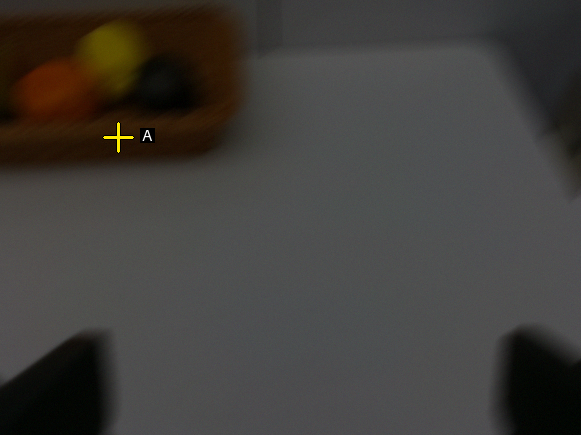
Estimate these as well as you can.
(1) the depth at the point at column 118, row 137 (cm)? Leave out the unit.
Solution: 47.9
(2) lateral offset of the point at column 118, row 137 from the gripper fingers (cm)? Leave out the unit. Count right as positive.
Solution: -15.2
